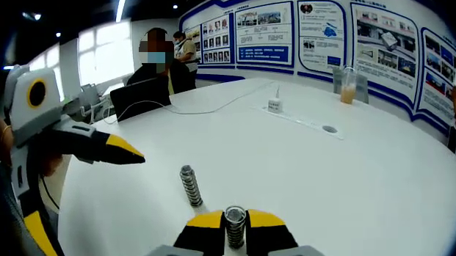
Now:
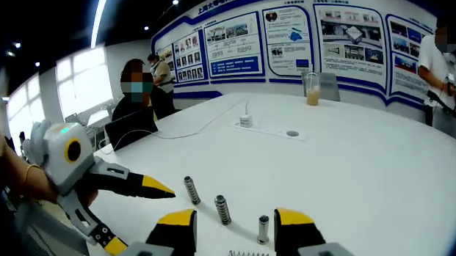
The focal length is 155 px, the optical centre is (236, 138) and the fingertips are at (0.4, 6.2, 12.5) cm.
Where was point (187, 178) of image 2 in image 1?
[187, 169]
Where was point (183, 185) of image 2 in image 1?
[179, 177]
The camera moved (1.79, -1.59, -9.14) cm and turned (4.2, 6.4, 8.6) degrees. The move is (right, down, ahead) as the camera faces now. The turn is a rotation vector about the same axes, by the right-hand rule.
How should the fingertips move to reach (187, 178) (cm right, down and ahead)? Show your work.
Same point in image 1: (187, 169)
Lens distortion: too large to triangulate
Depth by eye ≈ 23.8 cm
Right of the camera ≈ -7.9 cm
Down from the camera ≈ 6.6 cm
Offset = (right, down, depth) - fingertips = (-7.9, 6.6, 23.8) - (0.4, 6.2, 12.5) = (-8.3, 0.4, 11.3) cm
Would closing now pinch that exact spot? no
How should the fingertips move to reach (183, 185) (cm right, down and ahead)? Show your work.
Same point in image 1: (179, 177)
Lens distortion: too large to triangulate
Depth by eye ≈ 30.3 cm
Right of the camera ≈ -11.2 cm
Down from the camera ≈ 10.0 cm
Offset = (right, down, depth) - fingertips = (-11.2, 10.0, 30.3) - (0.4, 6.2, 12.5) = (-11.6, 3.8, 17.8) cm
Would closing now pinch that exact spot? no
